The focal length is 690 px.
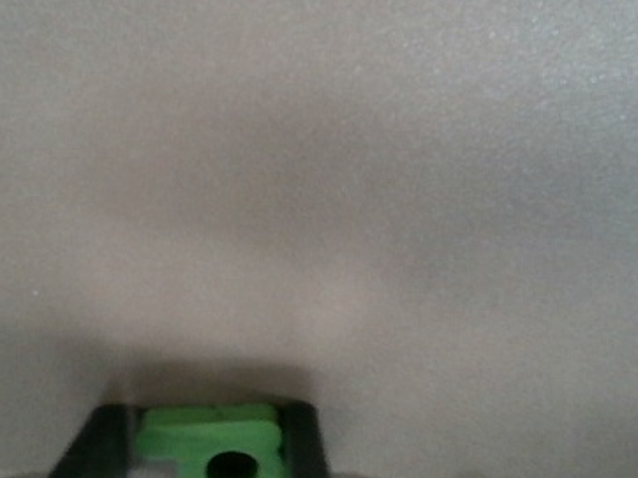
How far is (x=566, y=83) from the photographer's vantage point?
14.3 centimetres

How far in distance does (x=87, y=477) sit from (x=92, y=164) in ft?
0.200

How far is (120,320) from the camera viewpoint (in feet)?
0.479

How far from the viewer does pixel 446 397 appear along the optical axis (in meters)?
0.161

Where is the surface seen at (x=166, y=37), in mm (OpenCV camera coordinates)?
(-30, -39, 130)

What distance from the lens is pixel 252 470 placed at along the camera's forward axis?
15.5 cm

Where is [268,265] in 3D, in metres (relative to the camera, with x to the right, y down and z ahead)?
(-0.011, 0.006, 0.146)

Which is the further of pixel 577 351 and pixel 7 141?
pixel 577 351

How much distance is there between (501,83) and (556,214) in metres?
0.031

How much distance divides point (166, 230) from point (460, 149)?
6.3cm

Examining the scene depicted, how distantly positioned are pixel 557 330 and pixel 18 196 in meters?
0.121

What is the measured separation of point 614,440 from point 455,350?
0.046 meters

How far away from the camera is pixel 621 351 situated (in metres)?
0.163

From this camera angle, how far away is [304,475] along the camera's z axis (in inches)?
5.12

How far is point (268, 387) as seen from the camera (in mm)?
155

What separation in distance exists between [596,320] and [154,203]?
0.330 feet

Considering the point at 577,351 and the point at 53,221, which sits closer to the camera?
the point at 53,221

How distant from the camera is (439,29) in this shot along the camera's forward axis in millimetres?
136

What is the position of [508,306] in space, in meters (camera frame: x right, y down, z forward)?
(0.041, 0.015, 0.156)

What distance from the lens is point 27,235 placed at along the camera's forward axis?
0.453 feet

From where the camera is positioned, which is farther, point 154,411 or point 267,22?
point 154,411
